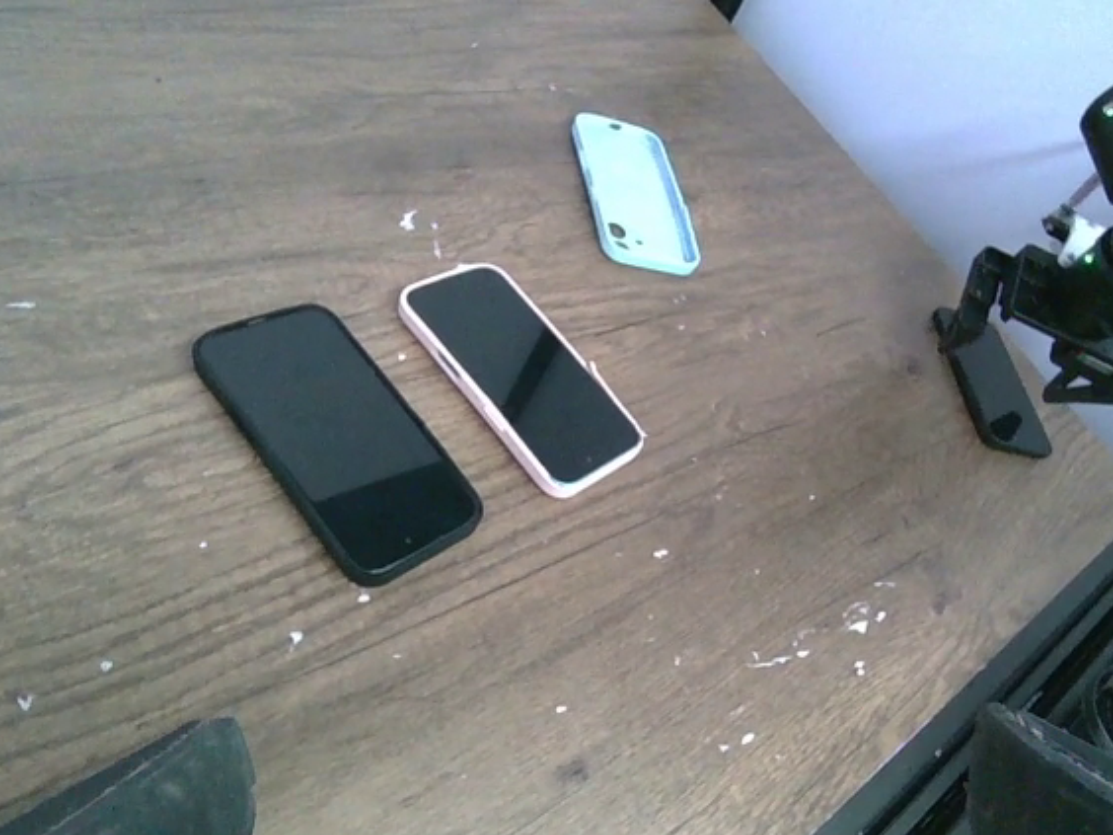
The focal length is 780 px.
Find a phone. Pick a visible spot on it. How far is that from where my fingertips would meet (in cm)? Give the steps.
Where the fingertips would meet: at (608, 762), depth ≈ 9.5 cm
Phone: at (352, 455), depth ≈ 36.7 cm
Ahead = object depth - fingertip depth = 36.7 - 9.5 = 27.2 cm
Right of the fingertips ≈ -12.0 cm
Down from the fingertips ≈ -4.7 cm
Distance = √(ahead² + right² + down²) = √(27.2² + (-12.0)² + (-4.7)²) = 30.1 cm
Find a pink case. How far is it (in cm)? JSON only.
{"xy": [484, 405], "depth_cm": 41.4}
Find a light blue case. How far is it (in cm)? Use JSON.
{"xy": [628, 176], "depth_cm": 58.7}
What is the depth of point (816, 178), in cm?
71.7
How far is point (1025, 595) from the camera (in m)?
0.528
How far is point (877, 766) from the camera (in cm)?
40.7
